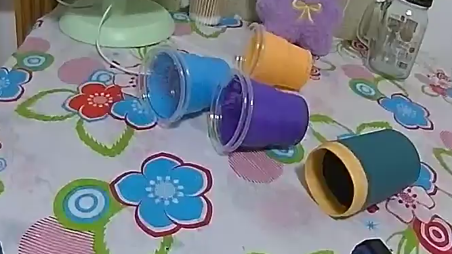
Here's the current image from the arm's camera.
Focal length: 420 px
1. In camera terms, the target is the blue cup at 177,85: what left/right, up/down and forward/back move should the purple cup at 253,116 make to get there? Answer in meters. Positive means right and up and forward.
[-0.066, 0.031, 0.061]
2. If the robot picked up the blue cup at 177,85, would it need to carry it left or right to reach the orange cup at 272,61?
right
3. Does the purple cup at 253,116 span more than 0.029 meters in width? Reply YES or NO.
YES
